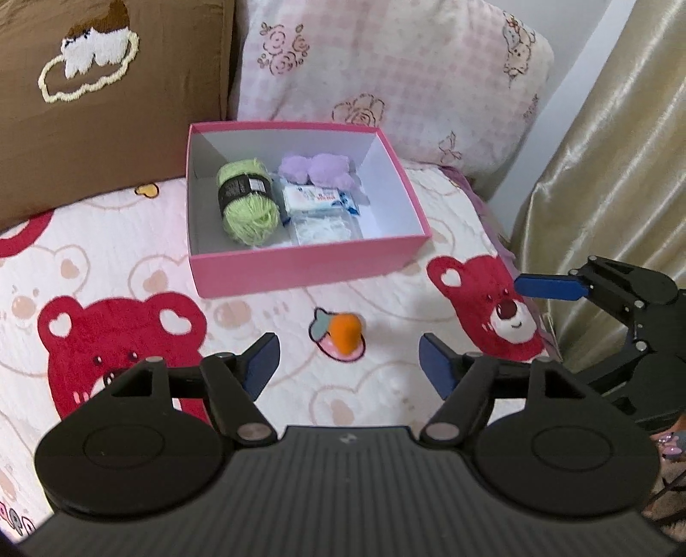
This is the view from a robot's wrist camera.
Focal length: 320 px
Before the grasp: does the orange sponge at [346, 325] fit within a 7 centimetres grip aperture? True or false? True.
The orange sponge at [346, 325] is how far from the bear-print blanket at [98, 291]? Roughly 32.2 centimetres.
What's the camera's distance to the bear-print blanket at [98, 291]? Roughly 31.5 centimetres.
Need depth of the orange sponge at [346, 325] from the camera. Roughly 37.6 centimetres.
